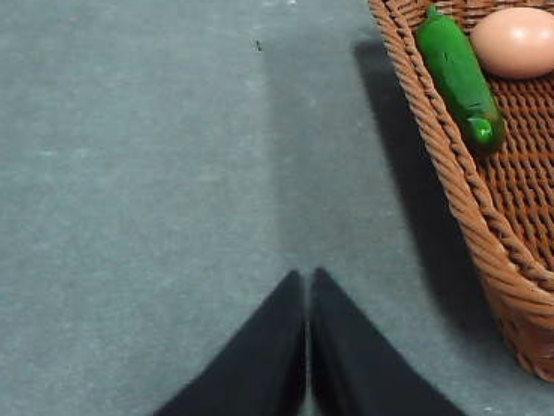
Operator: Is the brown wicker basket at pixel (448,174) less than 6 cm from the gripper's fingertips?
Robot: No
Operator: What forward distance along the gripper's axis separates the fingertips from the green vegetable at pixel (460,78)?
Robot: 24.4 cm
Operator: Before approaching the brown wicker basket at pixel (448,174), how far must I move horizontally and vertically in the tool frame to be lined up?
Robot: Right 5.0 cm and down 3.4 cm
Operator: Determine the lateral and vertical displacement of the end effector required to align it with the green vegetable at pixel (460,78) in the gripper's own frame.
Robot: Right 8.0 cm and down 3.4 cm
